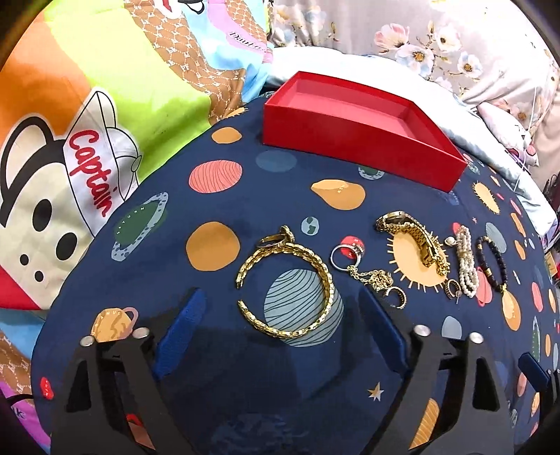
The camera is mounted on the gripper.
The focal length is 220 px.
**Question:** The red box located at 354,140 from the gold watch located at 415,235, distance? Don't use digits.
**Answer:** eleven centimetres

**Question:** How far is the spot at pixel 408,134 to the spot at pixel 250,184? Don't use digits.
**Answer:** thirty-one centimetres

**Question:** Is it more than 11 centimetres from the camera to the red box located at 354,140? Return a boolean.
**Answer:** true

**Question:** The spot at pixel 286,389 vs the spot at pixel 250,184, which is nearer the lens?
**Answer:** the spot at pixel 286,389

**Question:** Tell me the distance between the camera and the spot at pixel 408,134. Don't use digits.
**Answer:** thirty centimetres

